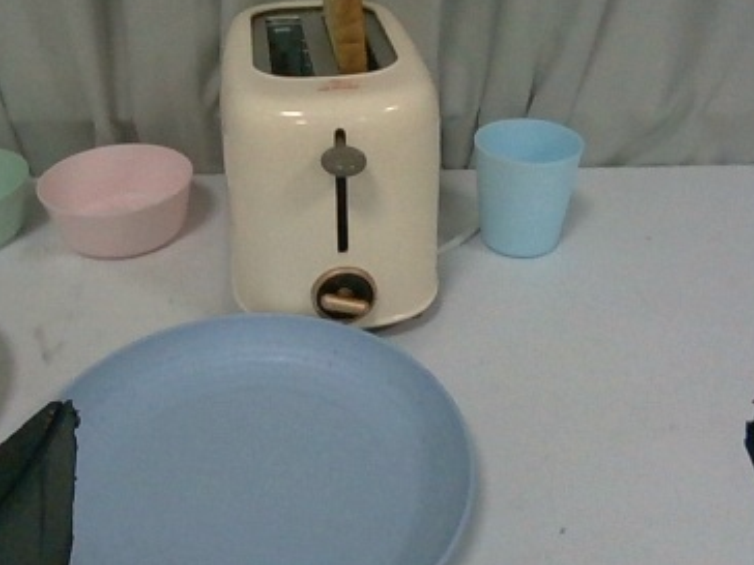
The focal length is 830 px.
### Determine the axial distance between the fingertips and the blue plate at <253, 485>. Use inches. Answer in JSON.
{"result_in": 8.6}

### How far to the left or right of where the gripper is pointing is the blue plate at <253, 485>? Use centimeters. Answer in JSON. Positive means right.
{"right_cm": -3.9}

